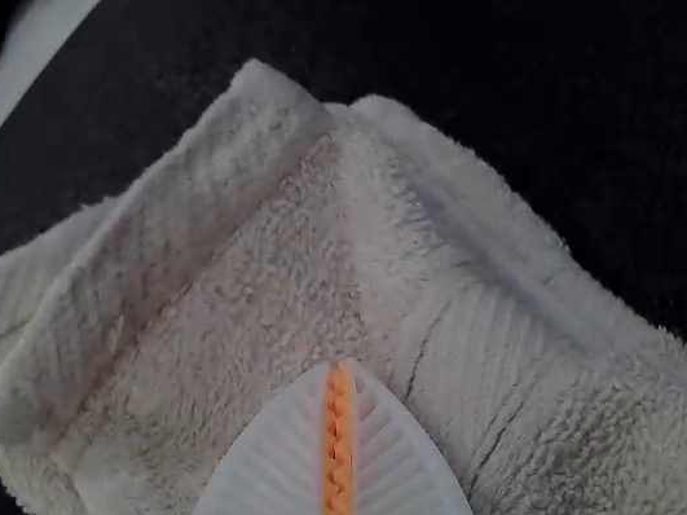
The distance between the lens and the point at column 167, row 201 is 5.2 in.
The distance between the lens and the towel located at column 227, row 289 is 5.5 in.
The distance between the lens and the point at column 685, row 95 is 5.2 in.
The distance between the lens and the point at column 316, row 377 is 4.6 in.
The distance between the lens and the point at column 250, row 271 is 5.4 in.
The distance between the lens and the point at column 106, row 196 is 10.2 in.
